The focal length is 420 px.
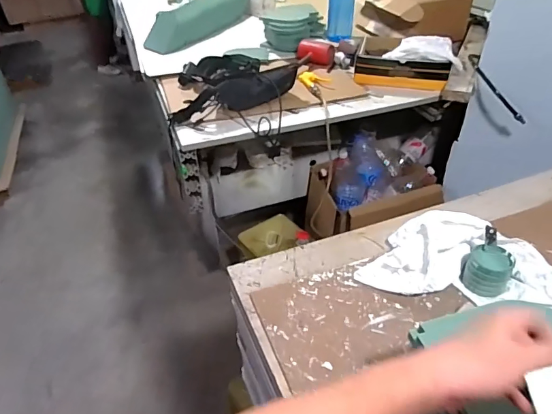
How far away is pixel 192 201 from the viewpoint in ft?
4.417

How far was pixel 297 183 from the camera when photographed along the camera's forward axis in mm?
1891

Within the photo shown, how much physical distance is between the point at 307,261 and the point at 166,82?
102.2cm

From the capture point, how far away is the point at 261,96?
134.5 centimetres

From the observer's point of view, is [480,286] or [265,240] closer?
[480,286]

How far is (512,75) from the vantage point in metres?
1.425

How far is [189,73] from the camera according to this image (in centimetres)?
150.1

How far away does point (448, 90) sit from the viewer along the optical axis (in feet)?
4.577

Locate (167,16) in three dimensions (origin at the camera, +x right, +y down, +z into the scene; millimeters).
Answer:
(-473, -830, 1826)

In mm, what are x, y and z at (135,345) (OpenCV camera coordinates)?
(-566, 559, 1686)

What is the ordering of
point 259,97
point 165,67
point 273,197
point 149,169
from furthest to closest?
point 149,169 → point 273,197 → point 165,67 → point 259,97

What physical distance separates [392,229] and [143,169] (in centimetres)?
228.6

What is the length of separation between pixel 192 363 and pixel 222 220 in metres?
0.637

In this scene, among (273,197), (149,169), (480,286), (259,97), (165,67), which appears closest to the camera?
(480,286)

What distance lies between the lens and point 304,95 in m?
1.413

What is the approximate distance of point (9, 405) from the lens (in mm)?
1499

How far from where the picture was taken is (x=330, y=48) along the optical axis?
1.587 metres

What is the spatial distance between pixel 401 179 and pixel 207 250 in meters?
0.929

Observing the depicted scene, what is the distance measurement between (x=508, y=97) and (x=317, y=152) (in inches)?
28.37

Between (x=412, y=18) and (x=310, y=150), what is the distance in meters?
0.640

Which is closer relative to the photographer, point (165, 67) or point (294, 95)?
point (294, 95)

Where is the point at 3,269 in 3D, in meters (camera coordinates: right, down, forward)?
(-1.352, 0.313, 2.055)
